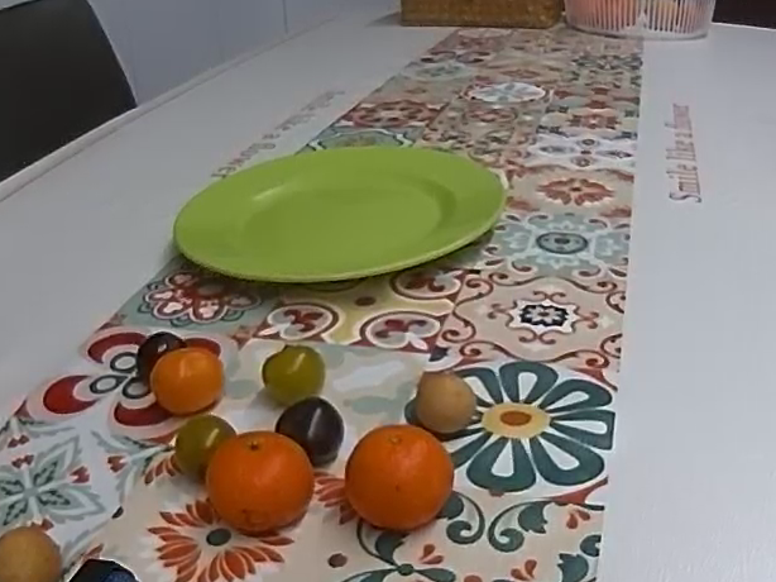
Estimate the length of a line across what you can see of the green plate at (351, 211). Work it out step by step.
Physical size ≈ 21.5 cm
Opposite edges: (175, 233), (503, 195)
Size in the image = sqrt((503 - 175)^2 + (233 - 195)^2) = 330 px
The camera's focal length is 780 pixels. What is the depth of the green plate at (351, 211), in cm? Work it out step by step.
Distance = focal length * physical size / size in the image = 780 * 21.5 / 330 = 50.8 cm
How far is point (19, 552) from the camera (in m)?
0.244
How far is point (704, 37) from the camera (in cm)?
110.6
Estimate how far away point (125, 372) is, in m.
0.380
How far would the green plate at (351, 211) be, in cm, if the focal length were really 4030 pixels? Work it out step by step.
Distance = focal length * physical size / size in the image = 4030 * 21.5 / 330 = 262.6 cm
